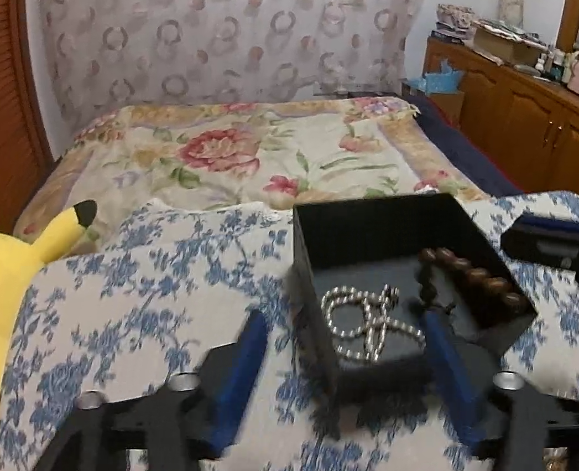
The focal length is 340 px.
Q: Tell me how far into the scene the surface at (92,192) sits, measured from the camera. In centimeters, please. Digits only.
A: 78.7
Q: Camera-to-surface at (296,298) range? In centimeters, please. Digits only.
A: 24.8
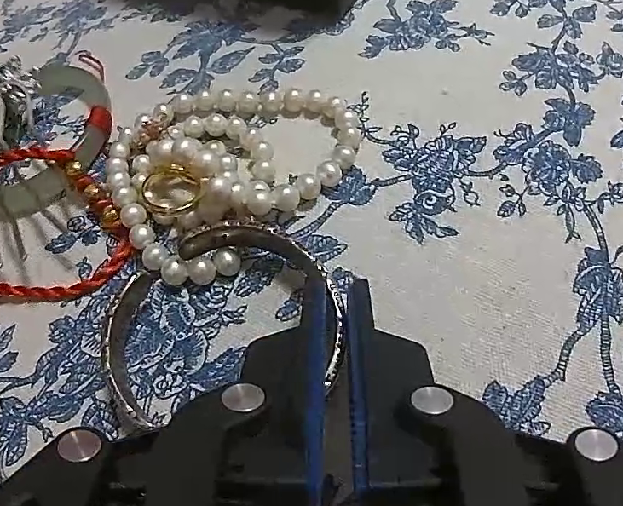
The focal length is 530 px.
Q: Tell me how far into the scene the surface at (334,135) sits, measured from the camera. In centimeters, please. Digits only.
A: 16.9
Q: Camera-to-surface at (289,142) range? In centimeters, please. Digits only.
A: 16.9
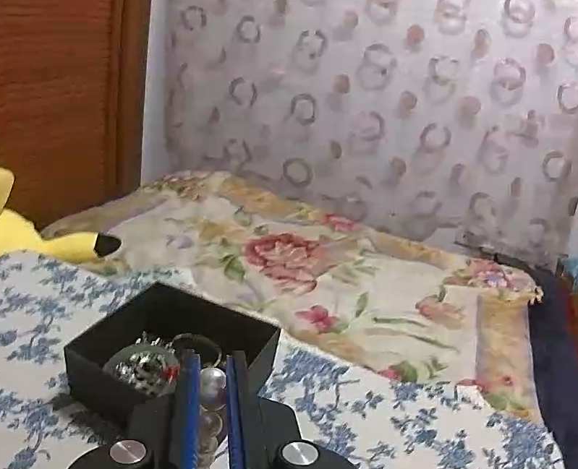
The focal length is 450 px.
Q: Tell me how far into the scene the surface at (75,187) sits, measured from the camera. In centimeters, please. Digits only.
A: 125.4
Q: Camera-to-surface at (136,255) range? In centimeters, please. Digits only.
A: 104.0
